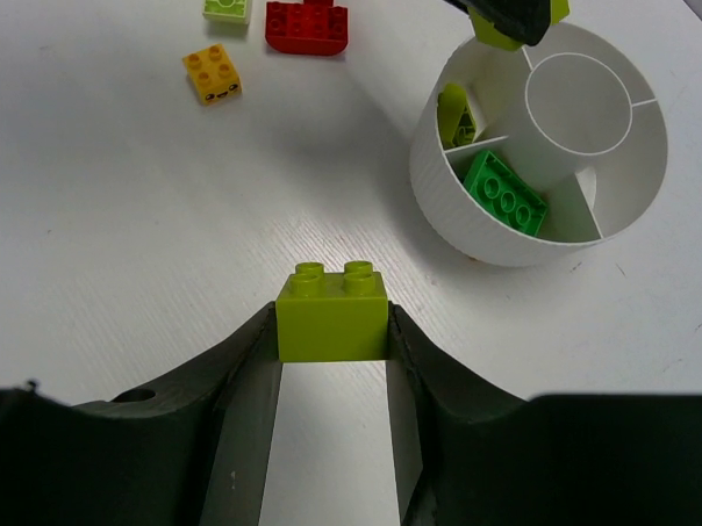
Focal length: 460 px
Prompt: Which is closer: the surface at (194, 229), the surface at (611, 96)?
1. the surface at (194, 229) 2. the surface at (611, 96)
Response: 2. the surface at (611, 96)

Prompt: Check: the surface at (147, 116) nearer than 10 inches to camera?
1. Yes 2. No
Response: 2. No

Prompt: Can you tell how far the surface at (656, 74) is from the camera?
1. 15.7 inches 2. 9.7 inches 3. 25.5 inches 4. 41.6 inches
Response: 1. 15.7 inches

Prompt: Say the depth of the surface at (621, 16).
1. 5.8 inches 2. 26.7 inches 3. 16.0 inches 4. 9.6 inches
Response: 3. 16.0 inches

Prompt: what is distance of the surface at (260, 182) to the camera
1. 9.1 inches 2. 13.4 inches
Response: 2. 13.4 inches

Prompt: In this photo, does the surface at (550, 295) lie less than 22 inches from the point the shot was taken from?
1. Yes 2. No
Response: 1. Yes

